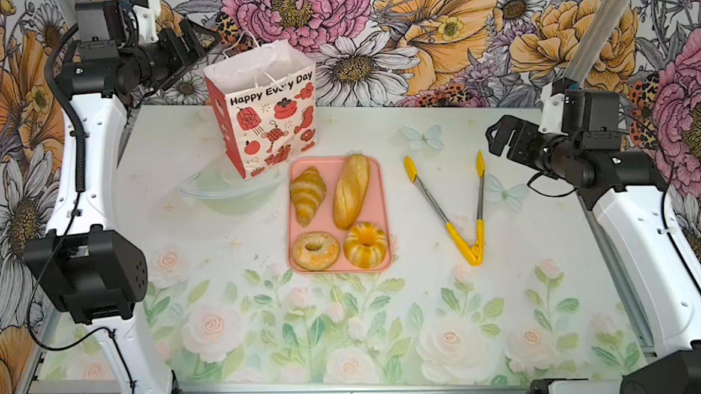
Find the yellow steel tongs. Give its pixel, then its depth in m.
(475, 253), 0.945 m
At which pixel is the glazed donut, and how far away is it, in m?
(312, 251), 0.933 m
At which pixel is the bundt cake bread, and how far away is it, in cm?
(366, 244), 94.4 cm
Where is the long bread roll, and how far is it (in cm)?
(354, 178), 104.3 cm
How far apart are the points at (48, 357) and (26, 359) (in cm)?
8.3
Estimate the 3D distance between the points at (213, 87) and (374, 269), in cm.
50.0
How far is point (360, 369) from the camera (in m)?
0.827
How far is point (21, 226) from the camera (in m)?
0.861
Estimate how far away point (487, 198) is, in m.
1.065
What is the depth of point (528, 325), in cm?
87.7
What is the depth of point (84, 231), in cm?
48.7
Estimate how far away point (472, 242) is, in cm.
96.6
